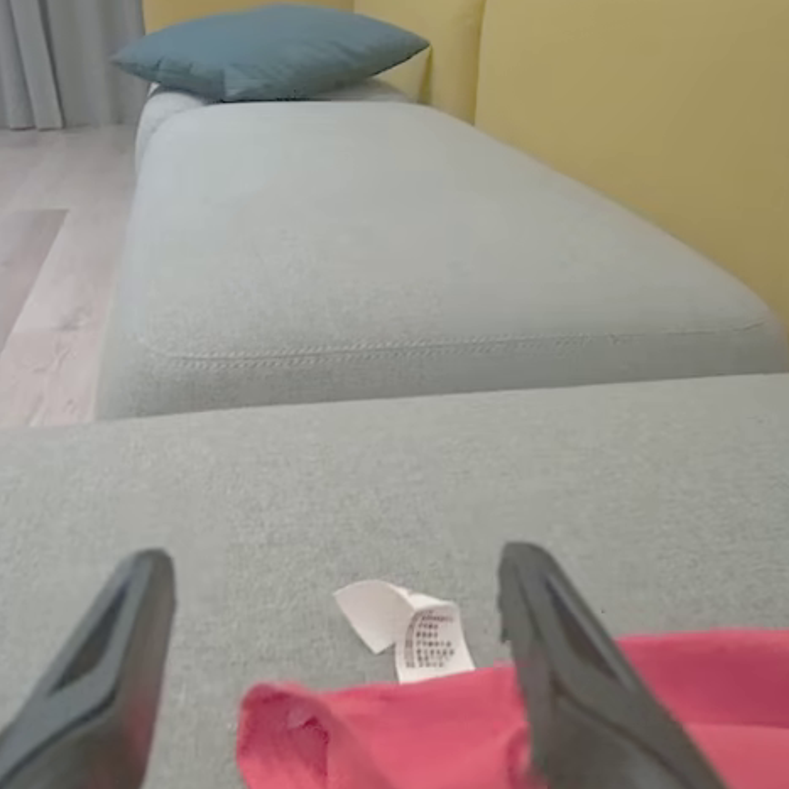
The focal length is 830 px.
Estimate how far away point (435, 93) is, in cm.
171.0
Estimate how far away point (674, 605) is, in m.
0.287
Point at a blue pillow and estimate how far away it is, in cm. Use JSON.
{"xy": [274, 53], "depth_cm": 155.9}
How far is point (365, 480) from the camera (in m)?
0.366
